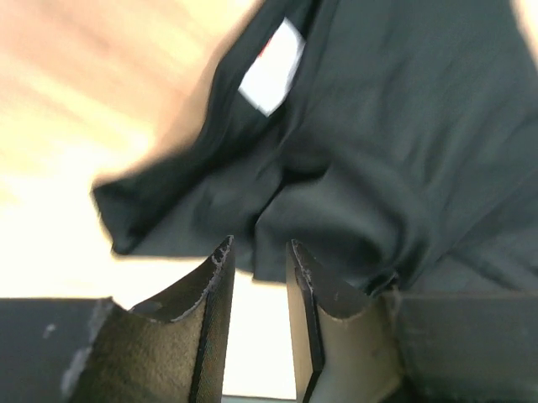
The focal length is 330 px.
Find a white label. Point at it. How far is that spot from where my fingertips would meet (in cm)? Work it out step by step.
Where the fingertips would meet: at (262, 243), depth ≈ 14.9 cm
White label: at (266, 83), depth ≈ 15.4 cm
Forward = object depth − fingertip depth = 15.4 − 14.9 = 0.5 cm
Right of the fingertips ≈ 0.2 cm
Down from the fingertips ≈ -7.4 cm
Distance = √(forward² + right² + down²) = √(0.5² + 0.2² + (-7.4)²) = 7.4 cm
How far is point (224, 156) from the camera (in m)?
0.167
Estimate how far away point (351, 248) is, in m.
0.236
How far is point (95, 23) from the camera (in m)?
0.122
